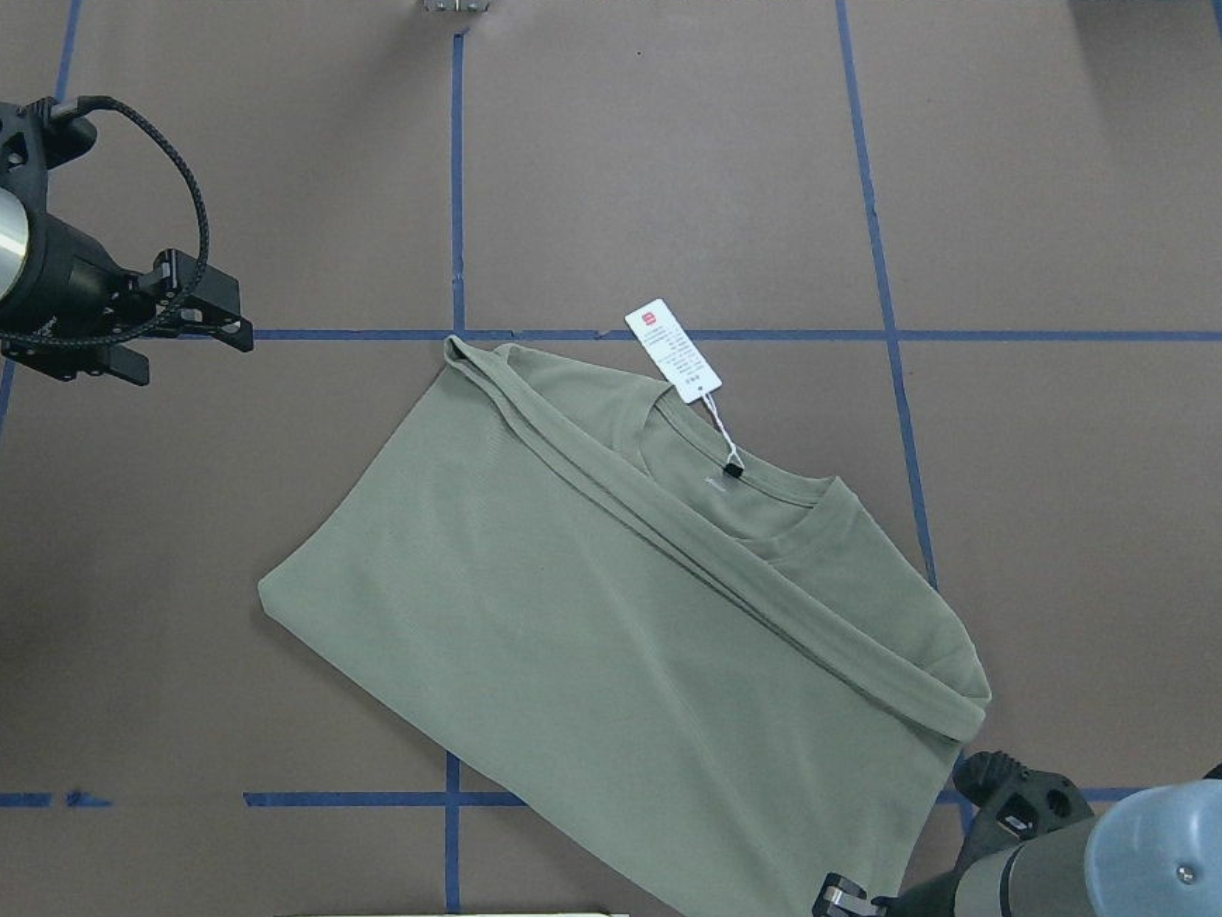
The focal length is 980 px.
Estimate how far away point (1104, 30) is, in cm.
103.0
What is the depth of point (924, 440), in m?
0.863
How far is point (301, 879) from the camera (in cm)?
73.5
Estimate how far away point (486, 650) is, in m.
0.784
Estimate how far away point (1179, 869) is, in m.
0.370
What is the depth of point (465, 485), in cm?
83.3
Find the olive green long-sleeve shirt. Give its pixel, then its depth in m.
(728, 664), 0.789 m
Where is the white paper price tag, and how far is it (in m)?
(674, 354), 0.893 m
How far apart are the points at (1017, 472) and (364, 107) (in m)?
0.701
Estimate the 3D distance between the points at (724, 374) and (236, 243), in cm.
47.2
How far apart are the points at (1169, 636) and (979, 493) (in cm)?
18.1
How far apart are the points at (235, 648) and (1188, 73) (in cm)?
110.3
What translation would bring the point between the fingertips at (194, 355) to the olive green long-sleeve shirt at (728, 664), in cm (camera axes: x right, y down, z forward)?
39.9, 23.8, 10.3
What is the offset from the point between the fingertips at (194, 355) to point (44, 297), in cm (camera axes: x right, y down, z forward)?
-3.6, -1.7, -15.5
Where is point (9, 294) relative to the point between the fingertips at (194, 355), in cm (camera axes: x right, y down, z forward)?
-4.9, -1.6, -16.7
